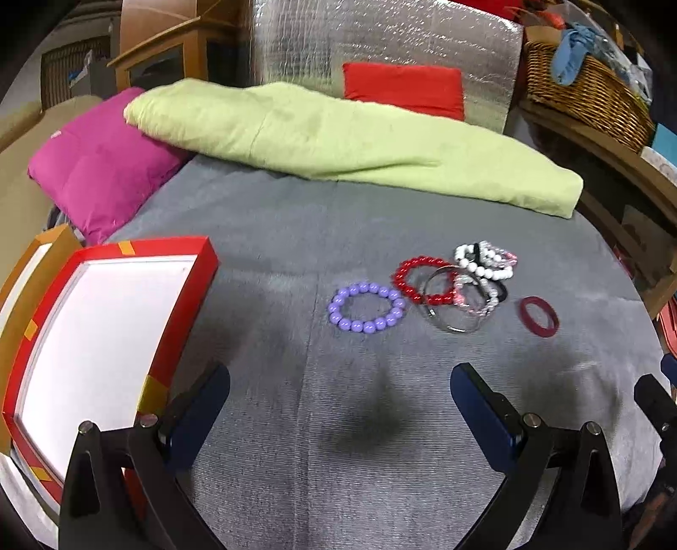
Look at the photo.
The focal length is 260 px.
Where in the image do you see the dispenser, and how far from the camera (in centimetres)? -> I can't see the dispenser here.
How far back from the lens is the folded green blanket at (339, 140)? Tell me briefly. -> Maybe 35 cm.
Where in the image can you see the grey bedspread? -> (275, 237)
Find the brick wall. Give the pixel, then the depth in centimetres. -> I can't answer that: there isn't a brick wall in the photo.
